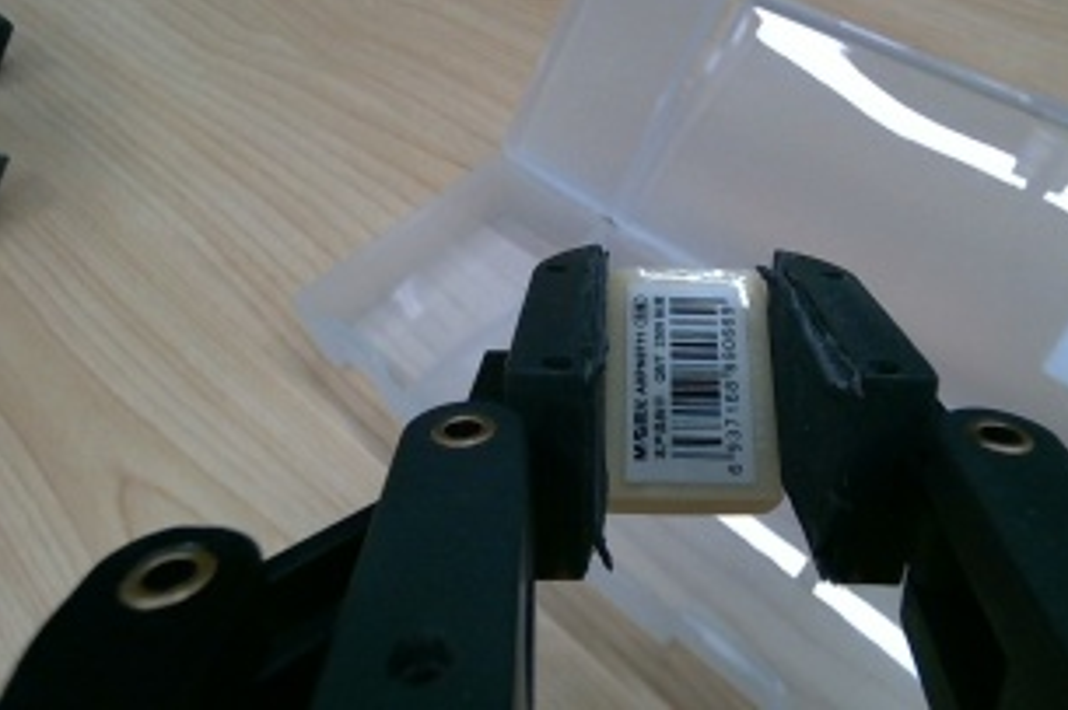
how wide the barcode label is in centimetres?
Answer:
Approximately 1.5 cm.
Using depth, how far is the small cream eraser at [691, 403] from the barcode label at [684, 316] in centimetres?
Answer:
Somewhere around 1.2 cm.
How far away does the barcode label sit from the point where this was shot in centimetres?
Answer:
It's about 10.0 cm away.
